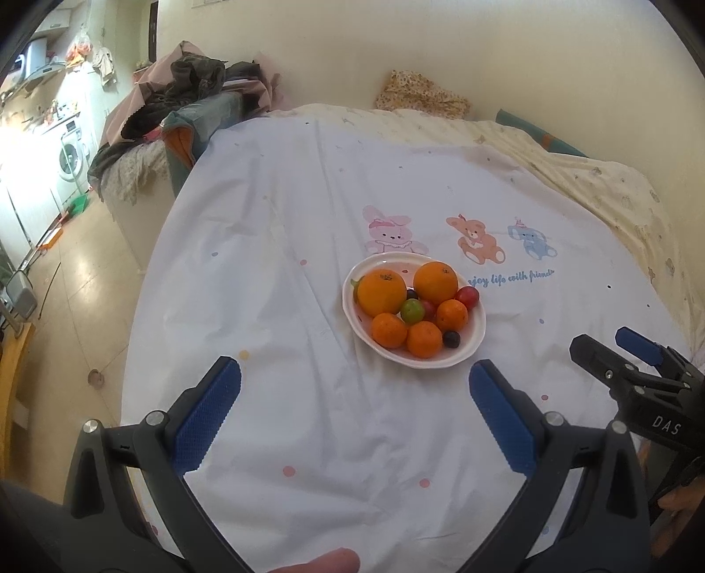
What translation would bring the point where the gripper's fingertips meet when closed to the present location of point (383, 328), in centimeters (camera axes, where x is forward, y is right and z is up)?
(16.7, 3.2, -1.6)

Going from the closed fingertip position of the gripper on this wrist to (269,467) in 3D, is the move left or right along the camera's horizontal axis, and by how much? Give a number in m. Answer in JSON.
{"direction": "left", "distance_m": 0.072}

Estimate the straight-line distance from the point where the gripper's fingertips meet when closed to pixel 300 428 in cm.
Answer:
14.0

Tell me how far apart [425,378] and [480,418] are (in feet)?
0.270

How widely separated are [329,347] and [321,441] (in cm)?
10.7

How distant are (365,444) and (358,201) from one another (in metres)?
0.425

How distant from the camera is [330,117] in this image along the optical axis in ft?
2.636

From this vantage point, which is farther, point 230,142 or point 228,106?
point 228,106

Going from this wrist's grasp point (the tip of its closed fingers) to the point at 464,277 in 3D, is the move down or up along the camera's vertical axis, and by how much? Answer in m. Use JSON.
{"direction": "up", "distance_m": 0.043}

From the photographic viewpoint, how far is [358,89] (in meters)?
1.320

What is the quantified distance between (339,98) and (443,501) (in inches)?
68.60

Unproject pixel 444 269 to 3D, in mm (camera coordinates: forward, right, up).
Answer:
(355, 122, 18)

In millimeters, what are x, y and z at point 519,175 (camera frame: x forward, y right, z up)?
(722, 543, 352)

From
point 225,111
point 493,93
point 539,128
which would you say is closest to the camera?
point 225,111

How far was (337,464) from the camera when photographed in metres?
0.204

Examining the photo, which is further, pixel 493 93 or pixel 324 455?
pixel 493 93

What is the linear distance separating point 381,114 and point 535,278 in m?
0.965

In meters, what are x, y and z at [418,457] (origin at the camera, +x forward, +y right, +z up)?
(0.222, 0.063, -0.171)

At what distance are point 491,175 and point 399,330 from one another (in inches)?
27.34

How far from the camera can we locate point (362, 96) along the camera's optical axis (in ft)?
4.463

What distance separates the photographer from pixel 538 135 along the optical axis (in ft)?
3.283

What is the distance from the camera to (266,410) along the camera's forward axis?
224 millimetres

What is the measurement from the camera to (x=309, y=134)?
65.1 centimetres

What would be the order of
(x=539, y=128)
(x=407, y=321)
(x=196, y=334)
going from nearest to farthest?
(x=196, y=334)
(x=407, y=321)
(x=539, y=128)

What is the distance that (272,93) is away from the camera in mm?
1071

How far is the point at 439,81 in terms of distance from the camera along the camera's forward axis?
1337 millimetres
